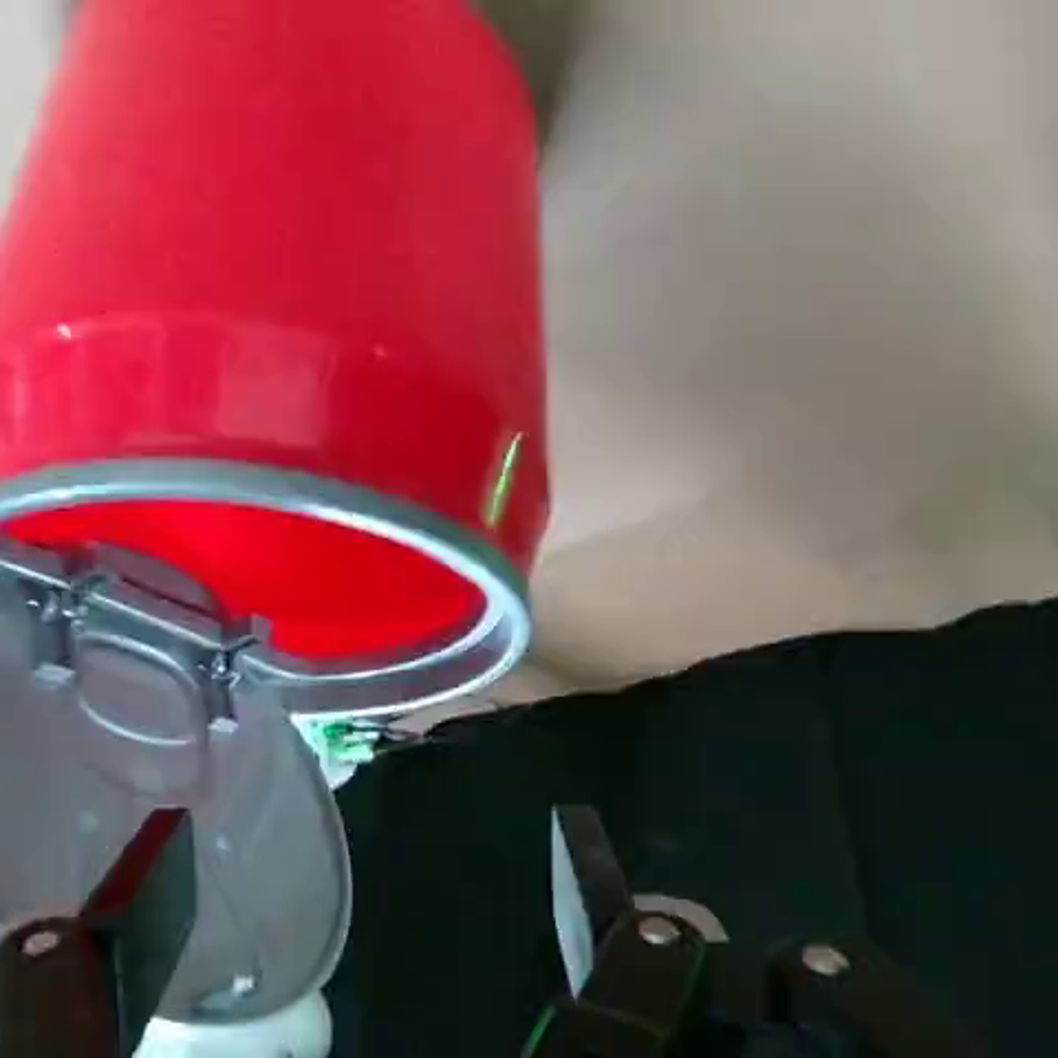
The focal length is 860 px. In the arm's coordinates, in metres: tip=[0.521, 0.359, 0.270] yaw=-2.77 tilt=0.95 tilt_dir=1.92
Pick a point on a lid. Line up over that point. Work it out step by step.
Lid: at (78, 695)
Where the gripper would land: (425, 3)
Error right in the picture: about -0.084 m
Error up in the picture: about -0.051 m
Picture right, in the arm's axes = (cos(yaw), sin(yaw)) = (cos(-2.77), sin(-2.77)) = (-0.932, -0.363)
Picture up, in the arm's axes = (-sin(yaw), cos(yaw)) = (0.363, -0.932)
Move = error right * picture right + error up * picture up = -0.084 * (-0.932, -0.363) + (-0.051) * (0.363, -0.932) = (0.060, 0.078) m
Target = tip + move = (0.521, 0.359) + (0.060, 0.078) = (0.581, 0.437) m
Distance to move = sqrt(0.060^2 + 0.078^2) = 0.098 m
Lined up to begin with (within 0.02 m)? 0.098 >= 0.02, so no
